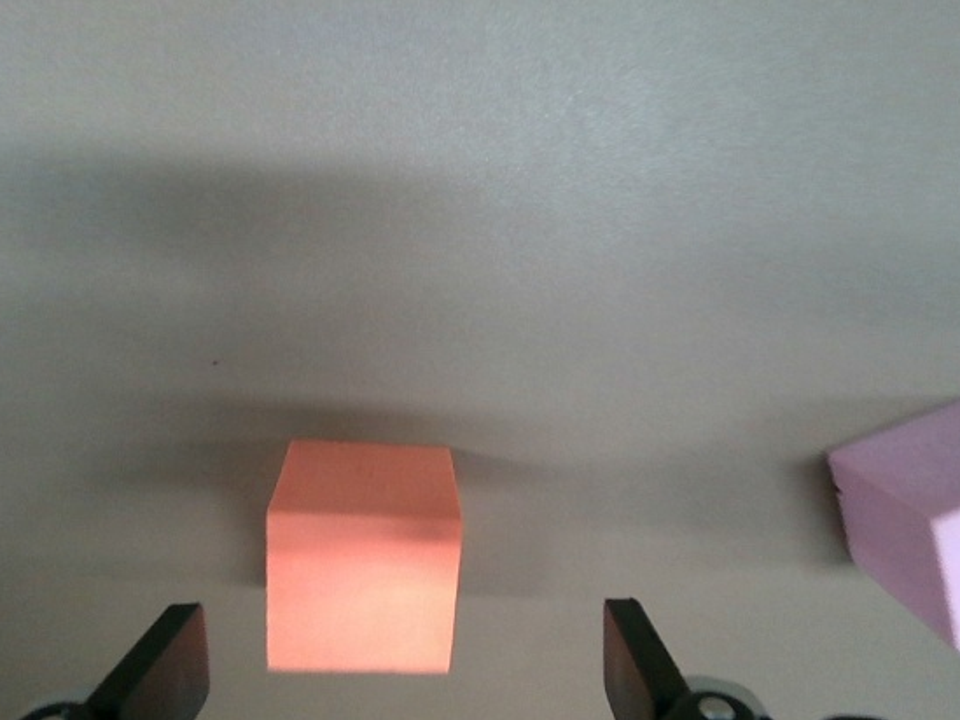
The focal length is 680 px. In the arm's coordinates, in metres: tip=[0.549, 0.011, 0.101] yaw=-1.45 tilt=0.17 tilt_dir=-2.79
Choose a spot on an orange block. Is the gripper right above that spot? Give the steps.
Orange block: at (364, 539)
Going straight down, the gripper lands at: (409, 487)
Gap right in the image ≈ -0.014 m
Gap up in the image ≈ -0.009 m
Image right, in the arm's axes = (cos(yaw), sin(yaw)) = (cos(-1.45), sin(-1.45)) = (0.121, -0.993)
Image up, in the arm's axes = (-sin(yaw), cos(yaw)) = (0.993, 0.121)
Move = gap right * image right + gap up * image up = -0.014 * (0.121, -0.993) + (-0.009) * (0.993, 0.121) = (-0.011, 0.013) m
New position = tip + move = (0.549, 0.011) + (-0.011, 0.013) = (0.538, 0.024) m
Length of the move = sqrt((-0.011)^2 + 0.013^2) = 0.017 m
Lined up (within 0.02 m)? 0.017 < 0.02, so yes
